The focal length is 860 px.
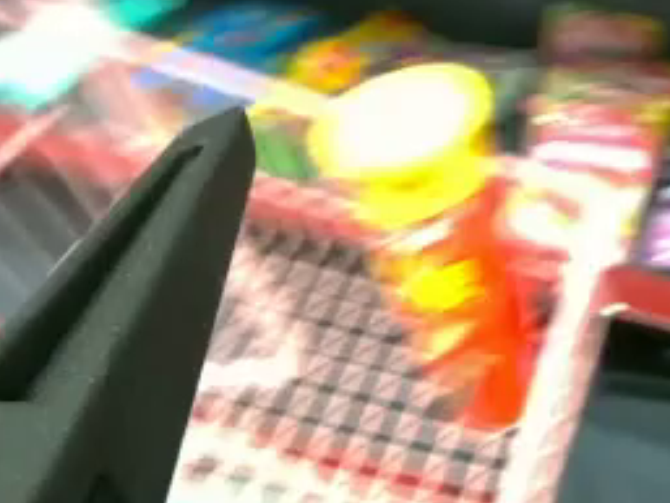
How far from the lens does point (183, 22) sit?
994 millimetres

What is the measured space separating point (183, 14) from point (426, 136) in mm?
708

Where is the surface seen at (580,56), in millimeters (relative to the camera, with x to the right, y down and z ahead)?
(256, -204, 849)

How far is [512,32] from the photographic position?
0.90 meters

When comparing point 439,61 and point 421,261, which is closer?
point 421,261

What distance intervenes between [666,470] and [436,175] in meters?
0.73

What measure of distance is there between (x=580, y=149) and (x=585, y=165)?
0.063 feet

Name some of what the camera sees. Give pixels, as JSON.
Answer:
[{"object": "cart", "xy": [345, 454]}]

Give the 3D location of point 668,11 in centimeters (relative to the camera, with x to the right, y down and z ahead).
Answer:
(33.2, -23.9, 78.8)

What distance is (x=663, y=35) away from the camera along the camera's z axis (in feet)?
2.66

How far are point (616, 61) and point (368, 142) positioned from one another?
21.76 inches

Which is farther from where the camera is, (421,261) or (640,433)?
(640,433)

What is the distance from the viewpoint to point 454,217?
38.3cm

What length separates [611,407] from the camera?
3.289 ft

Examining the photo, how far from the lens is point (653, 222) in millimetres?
672

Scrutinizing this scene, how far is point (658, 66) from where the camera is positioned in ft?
2.64

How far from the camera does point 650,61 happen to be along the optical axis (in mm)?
822
